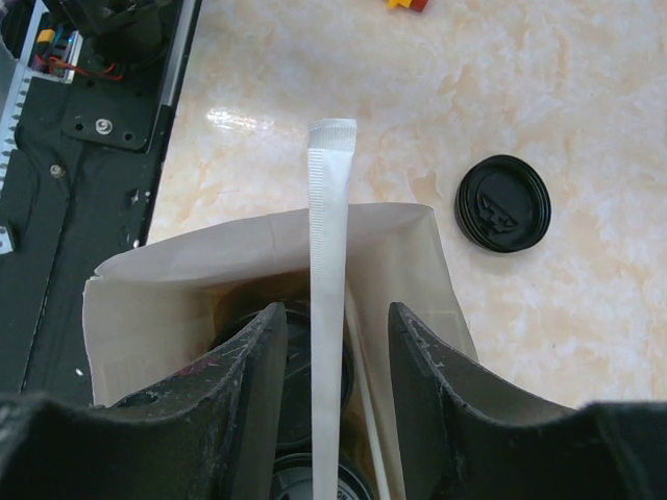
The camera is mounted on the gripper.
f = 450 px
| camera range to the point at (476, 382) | 8.4 cm |
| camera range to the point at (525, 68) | 47.4 cm |
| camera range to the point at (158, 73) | 40.6 cm |
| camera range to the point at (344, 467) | 26.7 cm |
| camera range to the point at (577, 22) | 49.1 cm |
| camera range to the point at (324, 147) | 13.3 cm |
